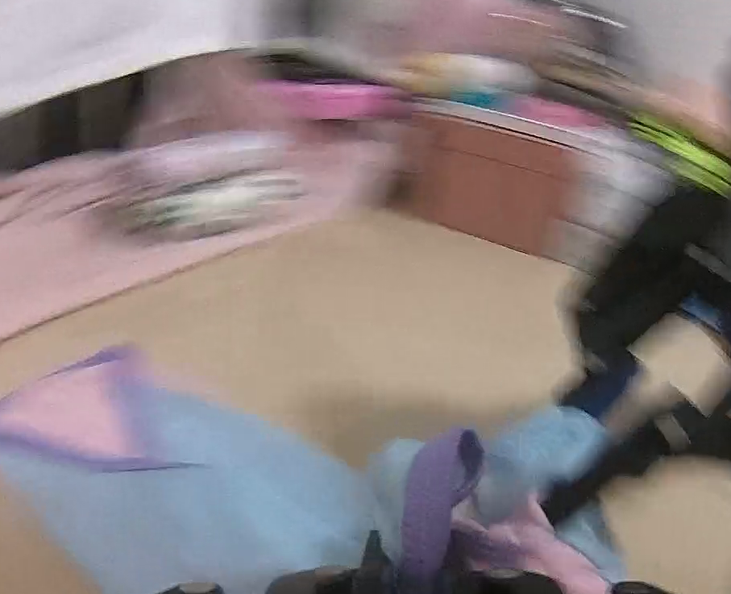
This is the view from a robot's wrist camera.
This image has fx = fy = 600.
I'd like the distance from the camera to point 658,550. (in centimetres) 26.6
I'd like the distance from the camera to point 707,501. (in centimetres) 30.3
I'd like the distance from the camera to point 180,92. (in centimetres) 78.4
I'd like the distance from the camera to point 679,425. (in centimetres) 18.0
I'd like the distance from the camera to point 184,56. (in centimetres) 69.0
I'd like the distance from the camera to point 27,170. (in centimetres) 66.4
